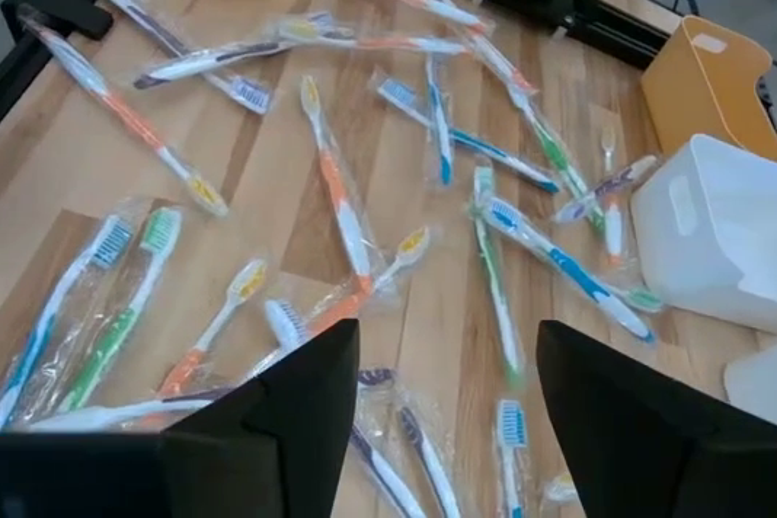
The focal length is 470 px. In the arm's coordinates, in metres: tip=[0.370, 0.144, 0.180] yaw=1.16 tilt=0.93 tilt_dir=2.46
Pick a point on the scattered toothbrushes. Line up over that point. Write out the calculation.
Scattered toothbrushes: at (342, 213)
Going straight down, the gripper lands at: (311, 450)
Gap right in the image ≈ 0.004 m
Gap up in the image ≈ 0.152 m
Image right, in the arm's axes = (cos(yaw), sin(yaw)) = (cos(1.16), sin(1.16)) = (0.399, 0.917)
Image up, in the arm's axes = (-sin(yaw), cos(yaw)) = (-0.917, 0.399)
Move = gap right × image right + gap up × image up = 0.004 × (0.399, 0.917) + 0.152 × (-0.917, 0.399) = (-0.138, 0.064) m
Target = tip + move = (0.370, 0.144) + (-0.138, 0.064) = (0.232, 0.208) m
Distance to move = √((-0.138)² + 0.064²) = 0.152 m
Lined up before moving (within 0.02 m)? 0.152 ≥ 0.02, so no
